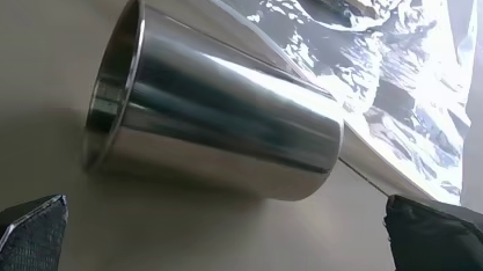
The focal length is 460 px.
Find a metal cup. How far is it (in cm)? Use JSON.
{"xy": [185, 105], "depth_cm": 13.8}
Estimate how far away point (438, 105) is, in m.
0.25
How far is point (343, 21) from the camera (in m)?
0.26
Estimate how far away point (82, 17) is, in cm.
20.4
